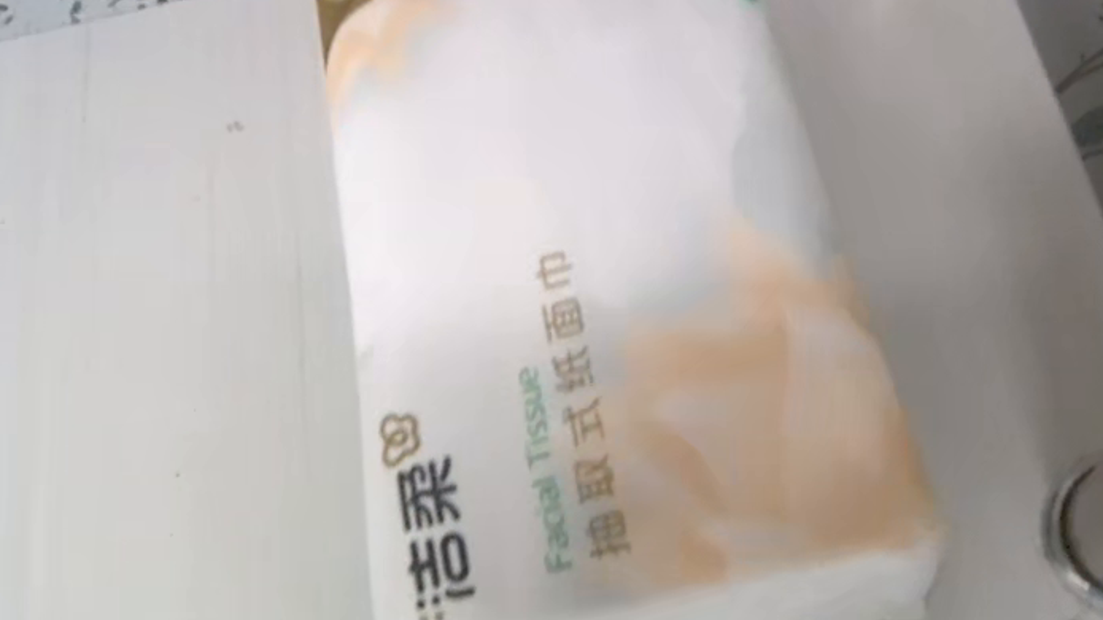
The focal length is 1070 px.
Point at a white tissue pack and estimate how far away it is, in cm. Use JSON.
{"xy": [644, 477], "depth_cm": 16.0}
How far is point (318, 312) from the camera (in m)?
0.247
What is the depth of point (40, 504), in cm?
23.6
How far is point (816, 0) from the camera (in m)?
0.265
